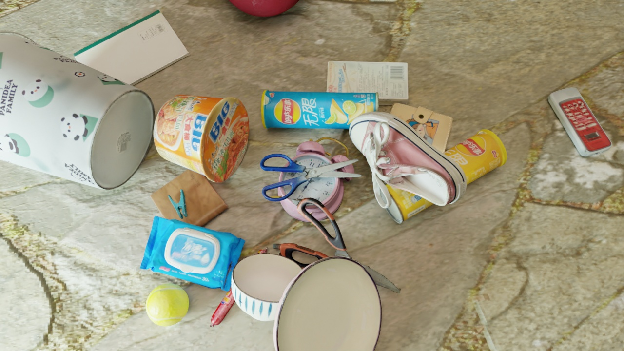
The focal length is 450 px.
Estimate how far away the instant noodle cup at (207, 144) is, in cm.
78.7
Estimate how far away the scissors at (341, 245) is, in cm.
71.8
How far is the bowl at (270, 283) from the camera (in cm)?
69.5
